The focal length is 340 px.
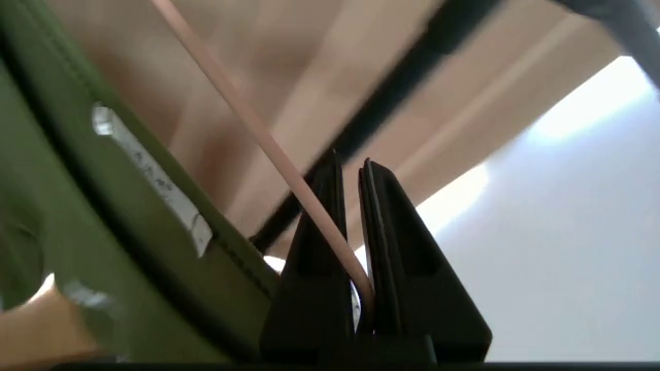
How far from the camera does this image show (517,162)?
83.8cm

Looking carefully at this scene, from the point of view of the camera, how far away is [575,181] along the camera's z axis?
774 mm

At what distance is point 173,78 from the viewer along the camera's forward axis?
551 millimetres

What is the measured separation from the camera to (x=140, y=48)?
1.613 feet

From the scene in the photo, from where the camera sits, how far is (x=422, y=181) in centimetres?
94.1

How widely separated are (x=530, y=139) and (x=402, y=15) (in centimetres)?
47.7

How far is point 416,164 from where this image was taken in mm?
874

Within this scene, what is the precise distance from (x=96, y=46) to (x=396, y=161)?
64.4 cm

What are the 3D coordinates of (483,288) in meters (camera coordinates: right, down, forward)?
(0.438, 0.289, 0.954)

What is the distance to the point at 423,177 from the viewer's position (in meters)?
0.930

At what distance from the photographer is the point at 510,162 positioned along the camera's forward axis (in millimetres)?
848

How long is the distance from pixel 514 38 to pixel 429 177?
1.372 ft

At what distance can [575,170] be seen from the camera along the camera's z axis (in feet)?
2.523

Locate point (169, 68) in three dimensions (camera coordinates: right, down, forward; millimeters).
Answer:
(-260, -192, 535)

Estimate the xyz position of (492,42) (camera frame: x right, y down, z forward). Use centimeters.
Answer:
(29.7, -26.5, 60.7)

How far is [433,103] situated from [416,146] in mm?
136
